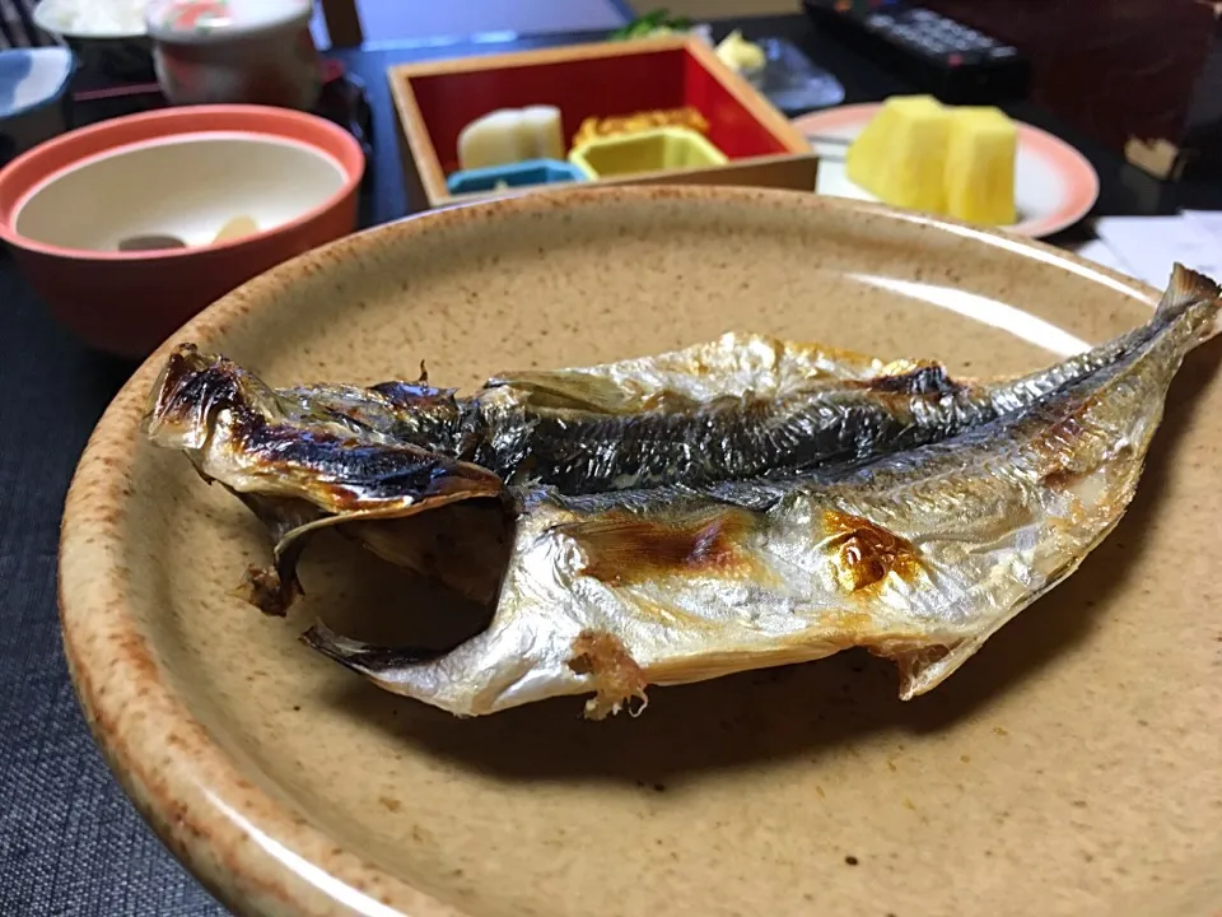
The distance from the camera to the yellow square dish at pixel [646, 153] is twenty-four inches.
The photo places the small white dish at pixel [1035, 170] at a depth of twenty-four inches.
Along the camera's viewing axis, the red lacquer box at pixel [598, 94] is twenty-five inches out.
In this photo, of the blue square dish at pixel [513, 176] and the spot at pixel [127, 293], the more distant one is the blue square dish at pixel [513, 176].
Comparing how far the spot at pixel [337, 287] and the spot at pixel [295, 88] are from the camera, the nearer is the spot at pixel [337, 287].
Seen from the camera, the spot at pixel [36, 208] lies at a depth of nineteen inches.
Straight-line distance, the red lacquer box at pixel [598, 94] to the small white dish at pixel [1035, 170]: eight inches.
